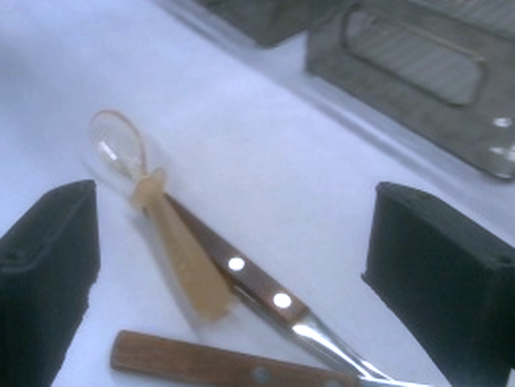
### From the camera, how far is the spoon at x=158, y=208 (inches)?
8.3 inches

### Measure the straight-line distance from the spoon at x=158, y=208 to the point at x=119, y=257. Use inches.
1.3 inches

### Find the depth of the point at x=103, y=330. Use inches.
7.4 inches

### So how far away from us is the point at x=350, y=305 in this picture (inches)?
7.9 inches

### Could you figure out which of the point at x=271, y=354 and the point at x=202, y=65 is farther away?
the point at x=202, y=65

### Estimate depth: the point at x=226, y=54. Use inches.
13.0 inches

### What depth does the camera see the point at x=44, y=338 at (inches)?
2.6 inches

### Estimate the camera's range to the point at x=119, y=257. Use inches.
8.4 inches

